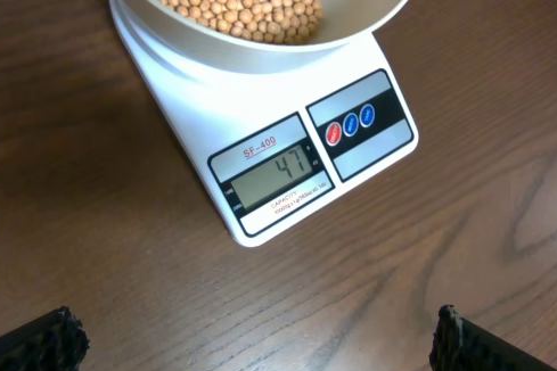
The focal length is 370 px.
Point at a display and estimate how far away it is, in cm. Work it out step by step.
Pixel: (287, 166)
Opposite edges: (238, 195), (306, 156)
Apparent size = sqrt((306 - 238)**2 + (195 - 156)**2) = 78 px
Physical size ~ 5.1 cm
Distance = focal length * physical size / apparent size = 370 * 5.1 / 78 = 24.2 cm
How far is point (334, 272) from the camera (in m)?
0.25
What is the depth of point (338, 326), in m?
0.25
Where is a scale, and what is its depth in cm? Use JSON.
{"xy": [289, 134], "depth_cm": 23.2}
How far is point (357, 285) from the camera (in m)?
0.25
